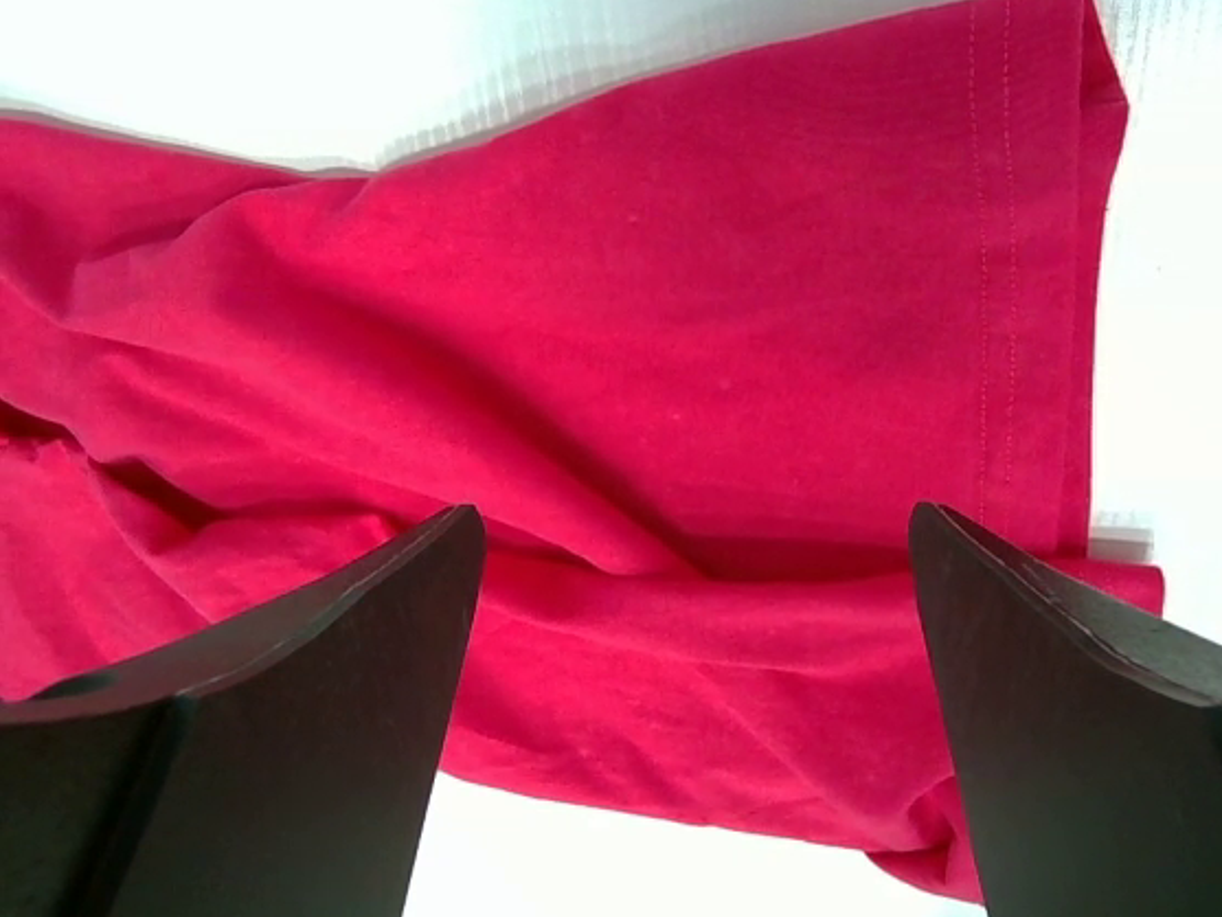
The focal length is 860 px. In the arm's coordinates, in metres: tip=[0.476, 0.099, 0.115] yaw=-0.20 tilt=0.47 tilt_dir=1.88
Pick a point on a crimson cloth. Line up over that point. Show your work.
Crimson cloth: at (757, 301)
Going straight down, the gripper lands at: (781, 331)
Offset right in the image ≈ -0.007 m
Offset up in the image ≈ 0.009 m
Image right, in the arm's axes = (cos(yaw), sin(yaw)) = (cos(-0.20), sin(-0.20)) = (0.980, -0.199)
Image up, in the arm's axes = (-sin(yaw), cos(yaw)) = (0.199, 0.980)
Move = offset right * image right + offset up * image up = -0.007 * (0.980, -0.199) + 0.009 * (0.199, 0.980) = (-0.005, 0.010) m
Target = tip + move = (0.476, 0.099) + (-0.005, 0.010) = (0.471, 0.109) m
Distance to move = sqrt((-0.005)^2 + 0.010^2) = 0.011 m
Already lined up (within 0.02 m)? 0.011 < 0.02, so yes
